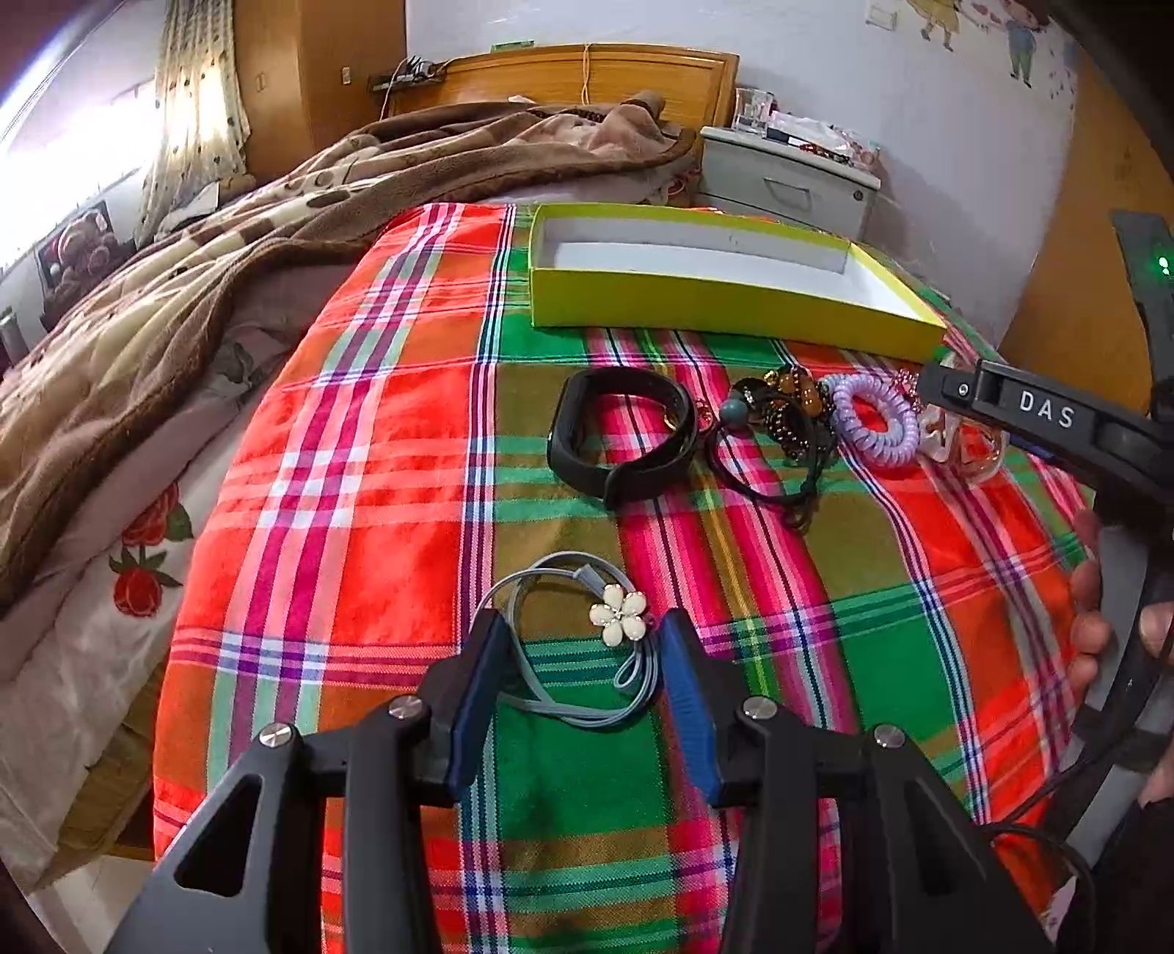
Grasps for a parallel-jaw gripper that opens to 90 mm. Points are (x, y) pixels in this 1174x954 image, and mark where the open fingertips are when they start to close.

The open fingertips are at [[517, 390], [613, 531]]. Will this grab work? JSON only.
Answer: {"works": false, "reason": "slips"}

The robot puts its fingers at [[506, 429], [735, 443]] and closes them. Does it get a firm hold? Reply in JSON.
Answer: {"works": true}

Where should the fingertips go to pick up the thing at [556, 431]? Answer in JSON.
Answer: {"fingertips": [[528, 423], [720, 451]]}

